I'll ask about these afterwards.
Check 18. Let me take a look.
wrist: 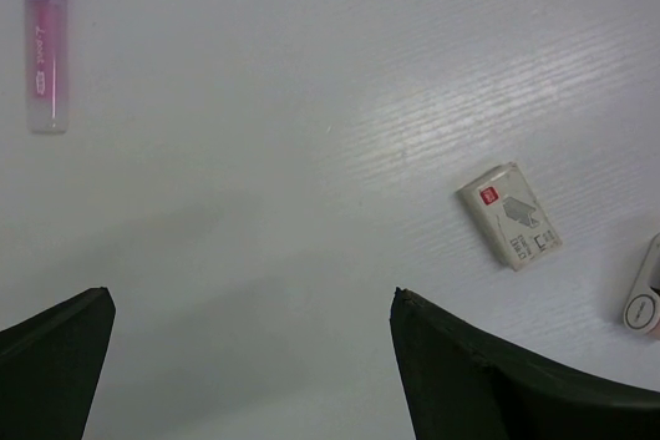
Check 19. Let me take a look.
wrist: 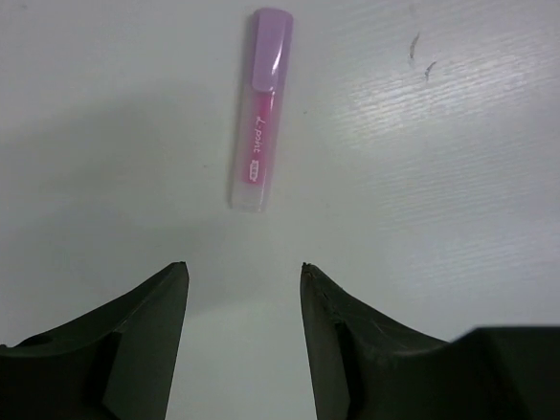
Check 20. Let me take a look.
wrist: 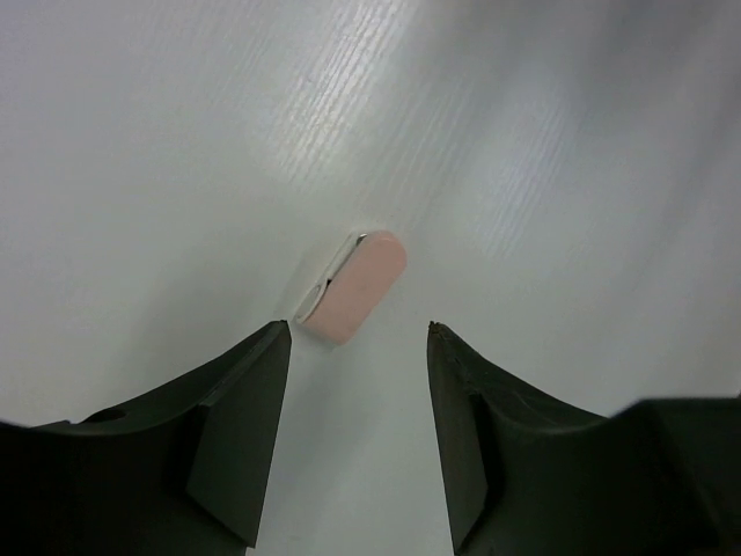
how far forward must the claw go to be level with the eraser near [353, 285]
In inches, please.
About 3 inches.
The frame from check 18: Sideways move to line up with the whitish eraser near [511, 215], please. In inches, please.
Right: 6 inches.
